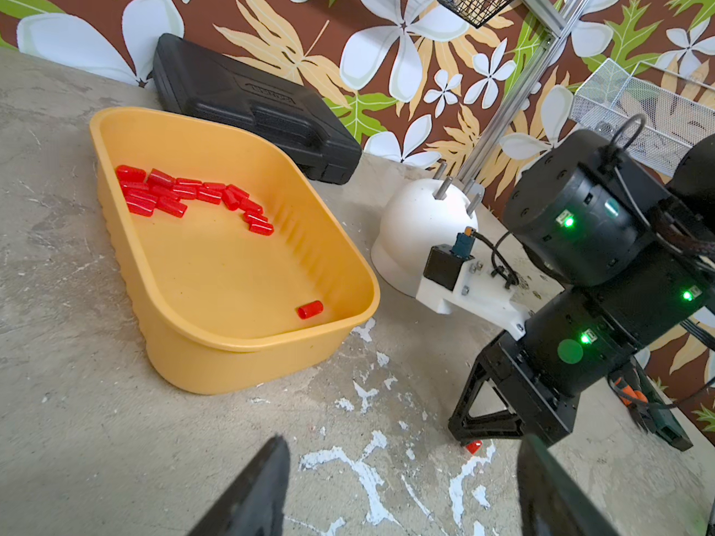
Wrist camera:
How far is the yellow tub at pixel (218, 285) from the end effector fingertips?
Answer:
Around 257 millimeters
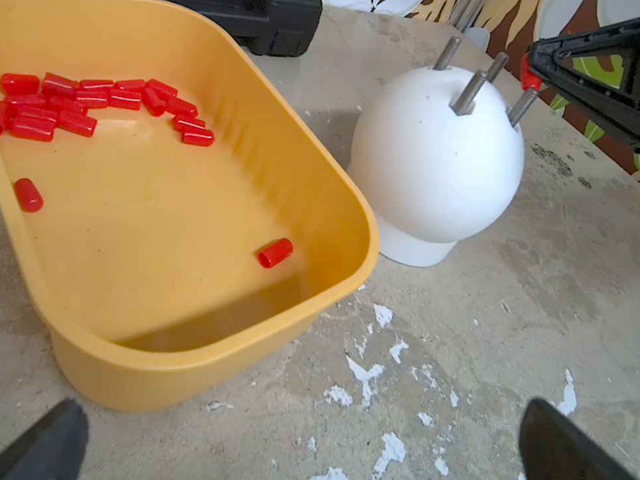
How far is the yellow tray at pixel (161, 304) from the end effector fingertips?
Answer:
Around 154 millimeters
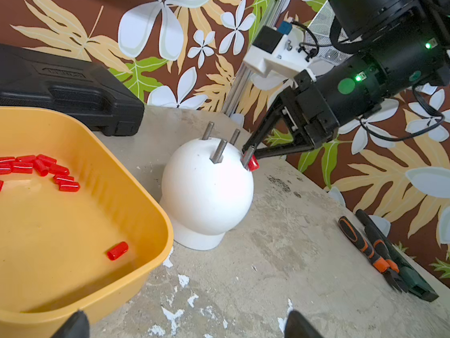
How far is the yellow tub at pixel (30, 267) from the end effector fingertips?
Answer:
Around 203 millimeters
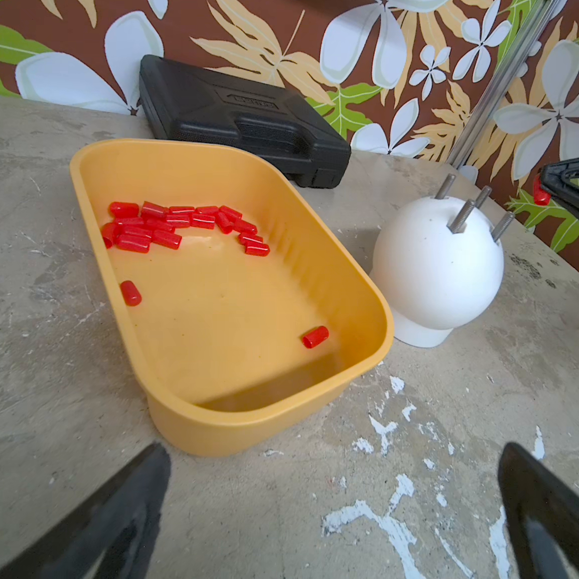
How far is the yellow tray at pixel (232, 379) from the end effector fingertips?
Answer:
Around 154 millimeters
